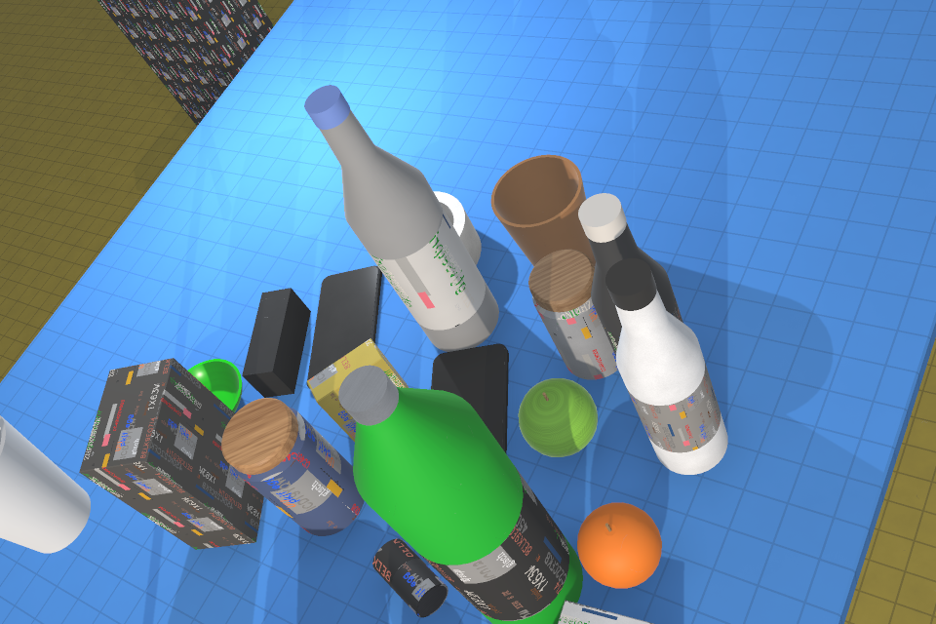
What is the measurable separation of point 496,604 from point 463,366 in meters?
0.273

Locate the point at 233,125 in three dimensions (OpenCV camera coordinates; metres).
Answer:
(-0.313, -0.250, 1.285)

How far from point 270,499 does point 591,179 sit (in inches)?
18.03

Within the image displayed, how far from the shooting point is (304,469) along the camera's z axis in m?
0.783

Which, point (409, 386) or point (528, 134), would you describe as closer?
point (409, 386)

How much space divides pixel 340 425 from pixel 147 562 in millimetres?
235

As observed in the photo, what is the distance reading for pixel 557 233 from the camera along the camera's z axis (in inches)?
33.61

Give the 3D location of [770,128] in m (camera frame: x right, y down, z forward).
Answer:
(0.300, -0.182, 0.951)

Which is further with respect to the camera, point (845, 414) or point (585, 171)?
point (585, 171)

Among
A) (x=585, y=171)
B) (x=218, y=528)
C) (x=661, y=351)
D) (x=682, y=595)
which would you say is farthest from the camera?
(x=585, y=171)

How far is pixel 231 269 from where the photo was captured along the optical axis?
3.669 feet

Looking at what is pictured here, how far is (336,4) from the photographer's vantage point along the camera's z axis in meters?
1.365

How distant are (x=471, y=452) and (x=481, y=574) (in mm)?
116

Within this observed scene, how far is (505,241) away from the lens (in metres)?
0.991

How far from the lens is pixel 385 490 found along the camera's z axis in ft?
1.859

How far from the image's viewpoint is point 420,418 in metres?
0.555

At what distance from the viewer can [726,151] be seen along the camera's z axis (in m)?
0.954
